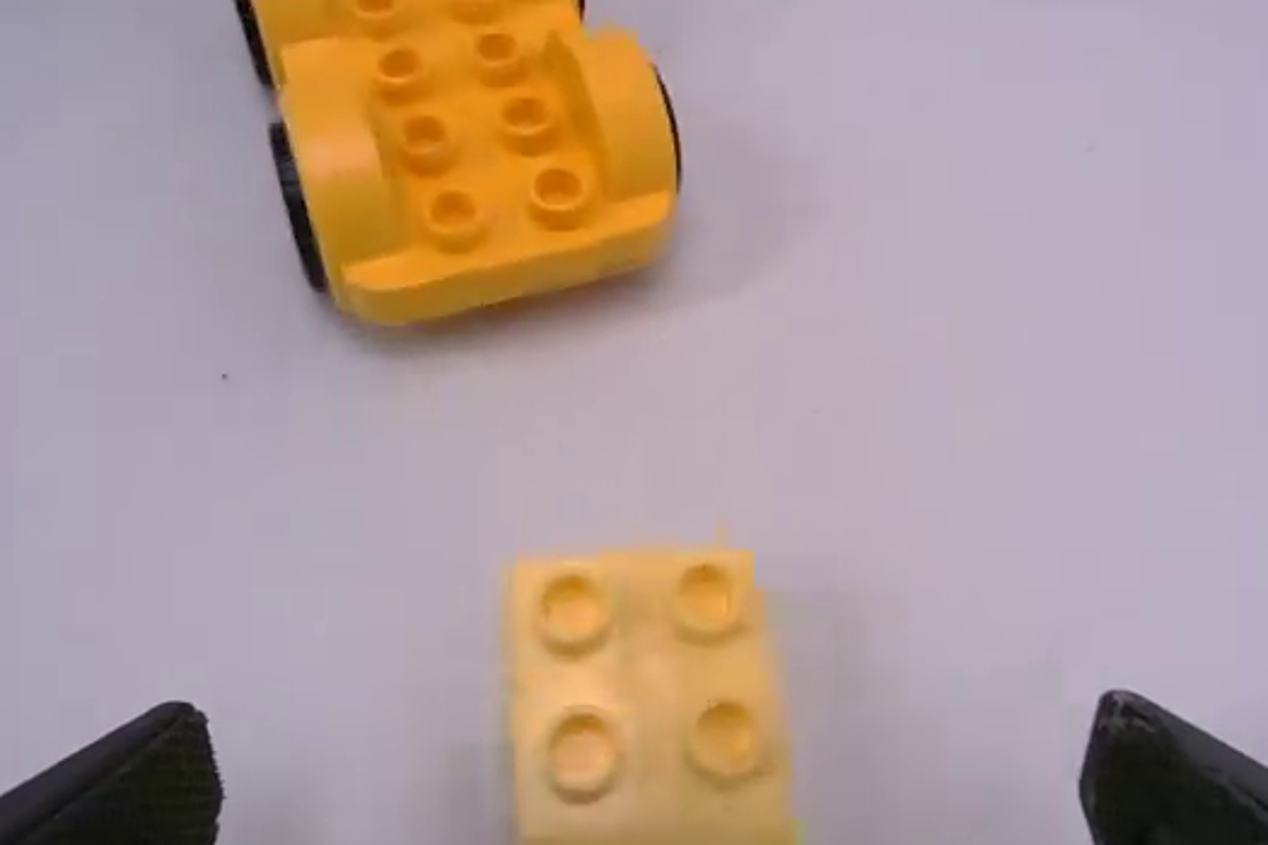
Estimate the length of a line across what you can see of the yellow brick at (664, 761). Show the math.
Physical size: about 3.1 cm
Endpoints: (510, 769), (790, 756)
Size in the image = sqrt((790 - 510)^2 + (769 - 756)^2) = 280 px
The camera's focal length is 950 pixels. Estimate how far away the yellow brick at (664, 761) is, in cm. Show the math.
Distance from the camera = focal length * physical size / size in the image = 950 * 3.1 / 280 = 10.5 cm
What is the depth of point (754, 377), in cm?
15.9
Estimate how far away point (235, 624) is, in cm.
13.1
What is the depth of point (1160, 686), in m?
0.139
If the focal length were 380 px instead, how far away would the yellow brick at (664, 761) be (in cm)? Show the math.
Distance from the camera = focal length * physical size / size in the image = 380 * 3.1 / 280 = 4.2 cm
